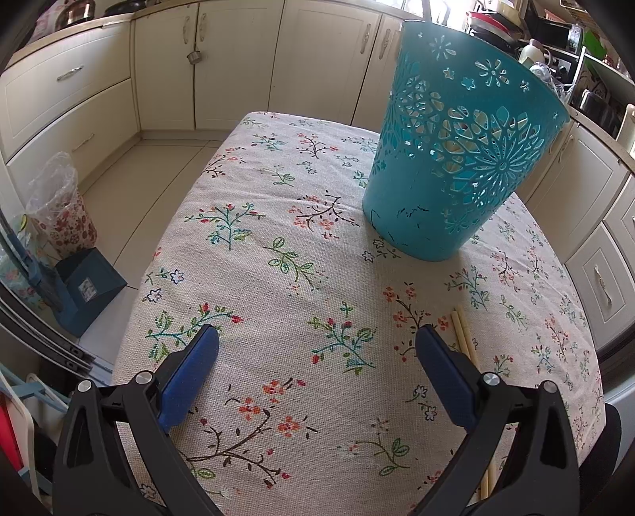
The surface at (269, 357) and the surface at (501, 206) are 38.0cm apart.
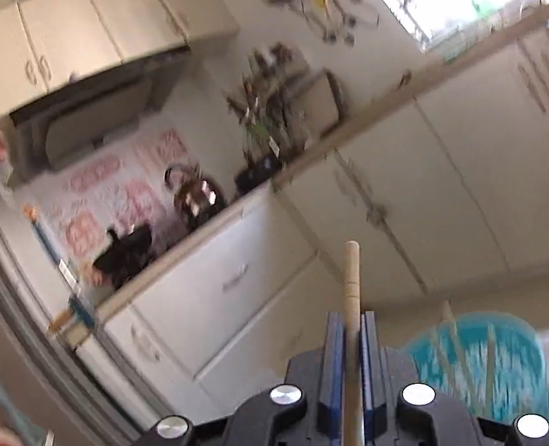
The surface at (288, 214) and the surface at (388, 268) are 48.5cm apart.
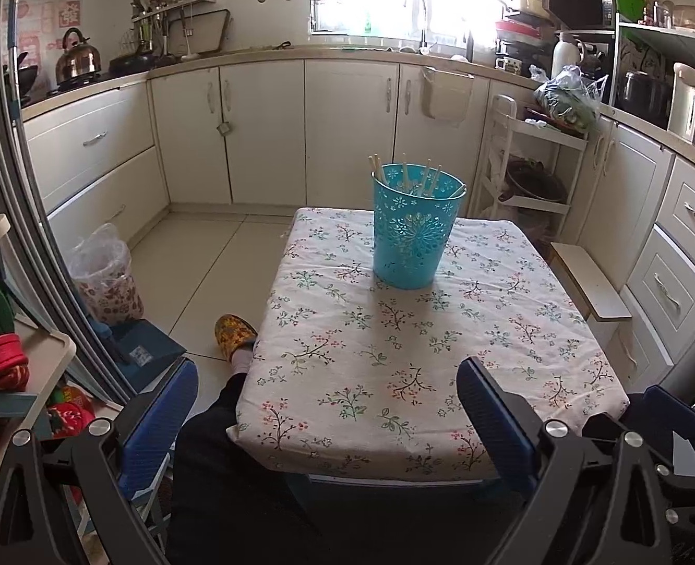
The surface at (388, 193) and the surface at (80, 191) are 113.1cm apart.
